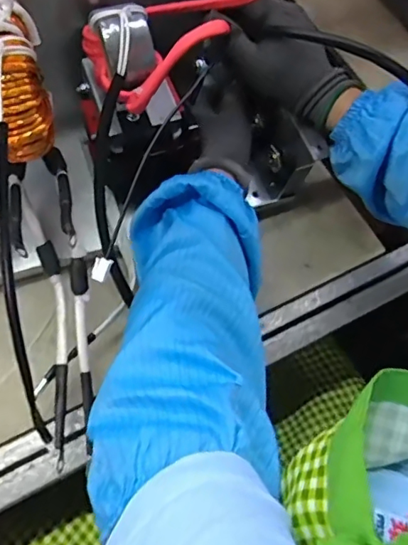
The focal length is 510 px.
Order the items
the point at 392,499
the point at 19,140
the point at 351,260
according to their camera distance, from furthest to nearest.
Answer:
the point at 351,260 → the point at 19,140 → the point at 392,499

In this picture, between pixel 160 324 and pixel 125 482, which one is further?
pixel 160 324

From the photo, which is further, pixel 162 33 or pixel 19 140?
pixel 162 33

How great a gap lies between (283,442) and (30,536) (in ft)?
0.919

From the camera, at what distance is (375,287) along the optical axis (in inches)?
21.18

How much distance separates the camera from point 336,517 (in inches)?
9.84

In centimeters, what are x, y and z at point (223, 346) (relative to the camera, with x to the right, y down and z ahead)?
(1.1, 4.4, 35.3)

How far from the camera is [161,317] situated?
341mm

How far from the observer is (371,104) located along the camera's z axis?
0.425 meters

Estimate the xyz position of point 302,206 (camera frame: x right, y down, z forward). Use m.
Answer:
(0.103, -0.073, 0.557)

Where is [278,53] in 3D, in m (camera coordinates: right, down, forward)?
(0.068, -0.197, 0.439)

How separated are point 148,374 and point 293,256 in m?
0.261

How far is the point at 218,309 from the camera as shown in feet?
1.204

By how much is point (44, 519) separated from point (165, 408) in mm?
319

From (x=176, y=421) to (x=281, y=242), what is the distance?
283 mm

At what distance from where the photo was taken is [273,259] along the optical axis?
20.89 inches

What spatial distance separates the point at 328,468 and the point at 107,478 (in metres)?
0.111

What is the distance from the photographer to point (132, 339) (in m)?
0.337

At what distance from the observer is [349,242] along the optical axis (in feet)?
1.829

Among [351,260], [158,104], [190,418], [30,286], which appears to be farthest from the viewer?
[351,260]

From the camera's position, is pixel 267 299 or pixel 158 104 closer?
pixel 158 104

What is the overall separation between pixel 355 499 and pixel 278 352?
10.51 inches

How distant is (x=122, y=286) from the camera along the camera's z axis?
0.436 metres
